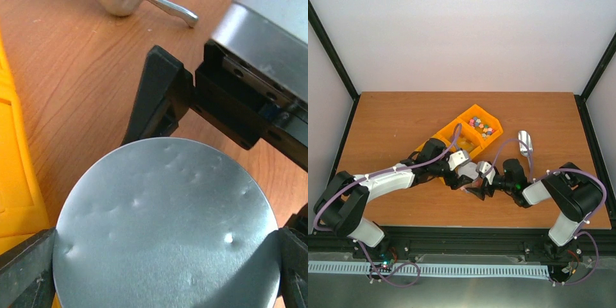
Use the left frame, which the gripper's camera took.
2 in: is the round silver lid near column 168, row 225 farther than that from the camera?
yes
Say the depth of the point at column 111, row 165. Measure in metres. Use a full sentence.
Looking through the camera, the point at column 111, row 165 is about 0.104 m away.
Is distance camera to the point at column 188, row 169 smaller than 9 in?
yes
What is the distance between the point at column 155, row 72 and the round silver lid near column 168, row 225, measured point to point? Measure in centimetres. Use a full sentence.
The Euclidean distance from the point at column 155, row 72 to the round silver lid near column 168, row 225 measures 7.1 cm.
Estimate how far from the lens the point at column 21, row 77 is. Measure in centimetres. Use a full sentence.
The estimated depth of the point at column 21, row 77 from the camera is 25.2 cm.
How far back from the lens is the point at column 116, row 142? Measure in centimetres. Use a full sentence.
In camera coordinates, the point at column 116, row 142 has a depth of 22.5 cm.
